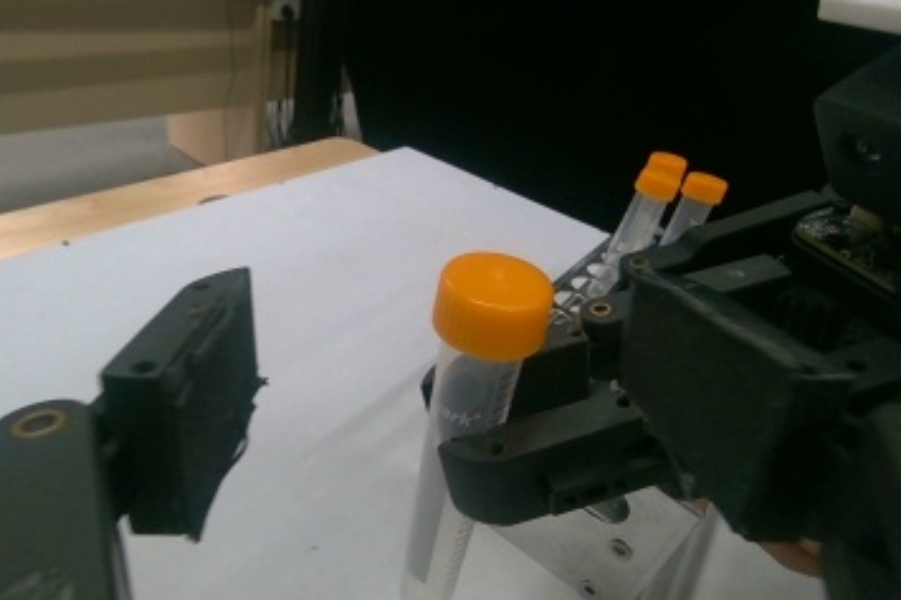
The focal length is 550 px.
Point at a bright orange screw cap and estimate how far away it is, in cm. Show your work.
Pixel: (494, 289)
Endpoints: (436, 295), (548, 317)
Apparent size = sqrt((548 - 436)**2 + (317 - 295)**2) = 114 px
Actual size ~ 1.9 cm
Depth = focal length * actual size / apparent size = 550 * 1.9 / 114 = 9.2 cm
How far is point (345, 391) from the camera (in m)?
0.304
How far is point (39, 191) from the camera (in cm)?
181.2
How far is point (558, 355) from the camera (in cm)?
12.2
